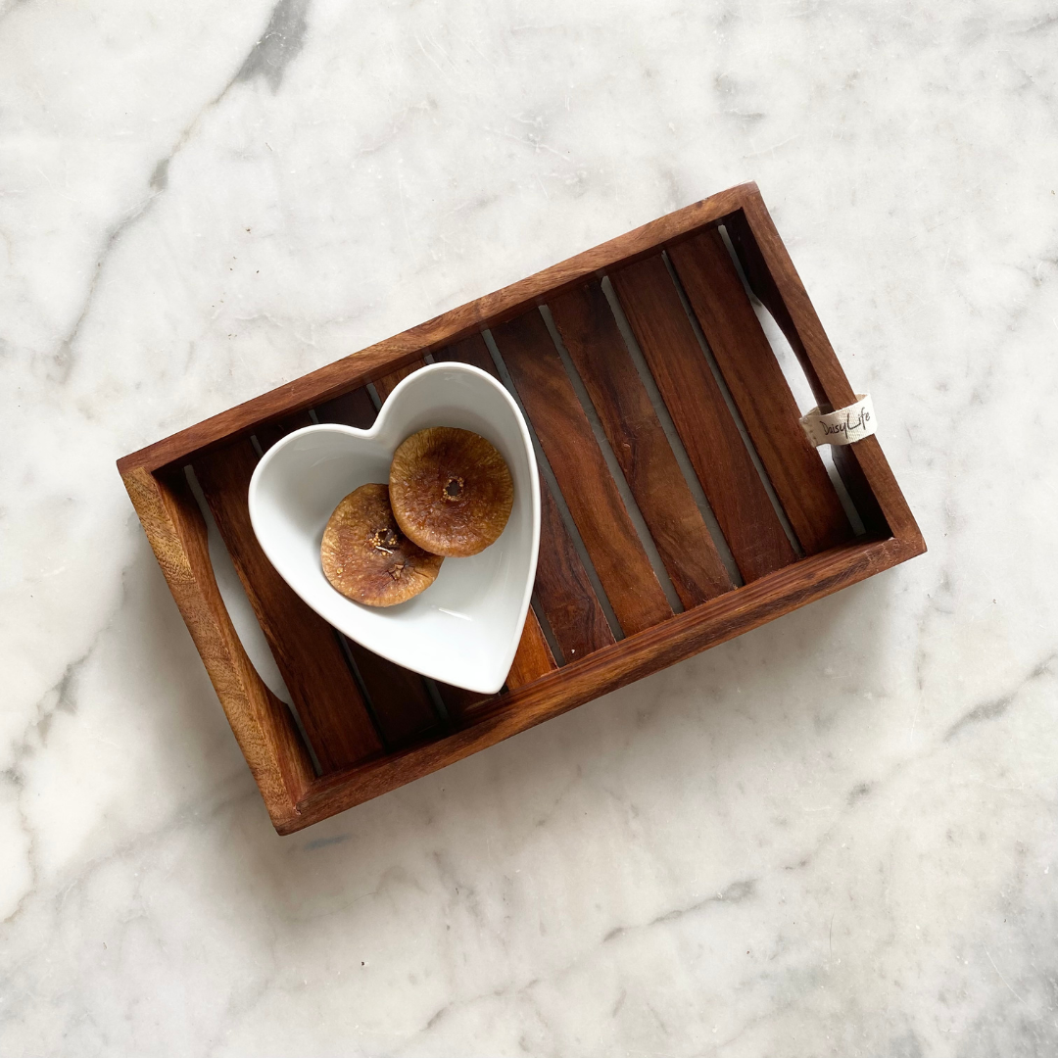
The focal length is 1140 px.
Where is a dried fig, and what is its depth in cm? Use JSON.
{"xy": [450, 491], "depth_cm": 40.4}
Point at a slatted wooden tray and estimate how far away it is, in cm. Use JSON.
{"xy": [619, 502], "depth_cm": 42.0}
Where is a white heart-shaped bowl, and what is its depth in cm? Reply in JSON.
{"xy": [461, 589], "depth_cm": 41.3}
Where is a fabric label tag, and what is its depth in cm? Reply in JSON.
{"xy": [841, 423], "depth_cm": 39.2}
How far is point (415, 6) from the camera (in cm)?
45.4
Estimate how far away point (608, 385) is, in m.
0.421
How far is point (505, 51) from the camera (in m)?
0.454
